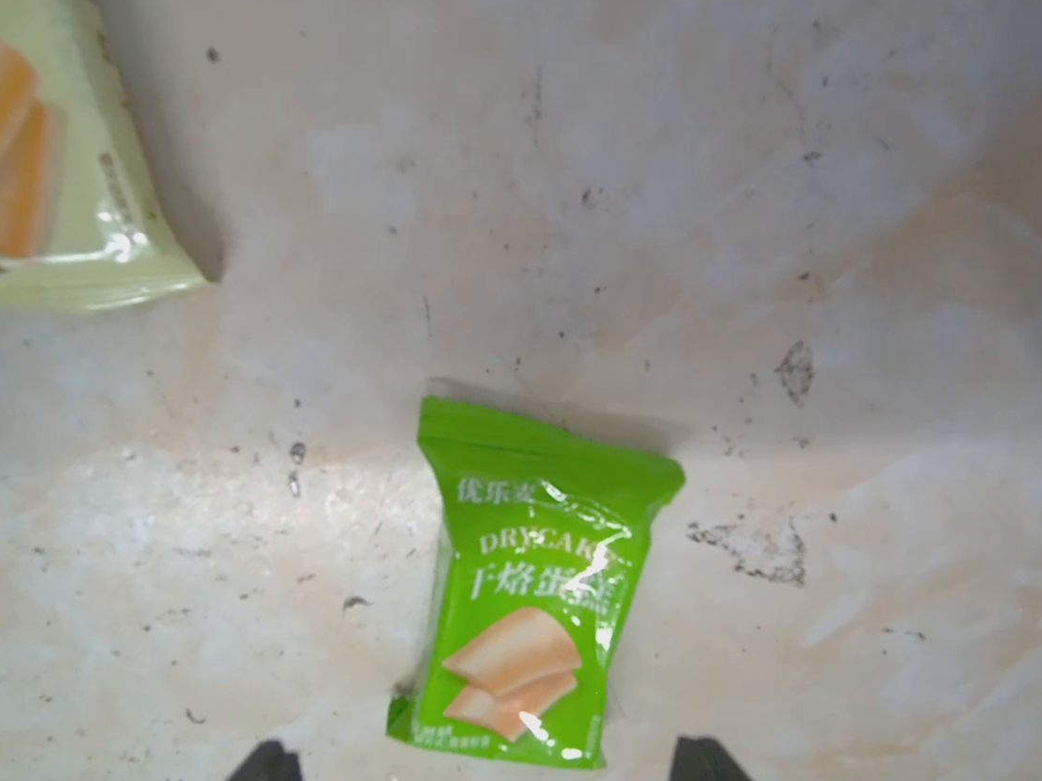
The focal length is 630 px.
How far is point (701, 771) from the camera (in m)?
0.084
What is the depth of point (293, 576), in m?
0.140
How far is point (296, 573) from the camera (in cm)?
14.0
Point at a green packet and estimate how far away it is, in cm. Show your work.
Pixel: (549, 499)
Opposite edges: (469, 755), (556, 429)
Apparent span = √((556 − 469)² + (755 − 429)²) = 337 px
Actual span ≈ 7.0 cm
Depth = focal length × actual span / apparent span = 630 × 7.0 / 337 = 13.1 cm
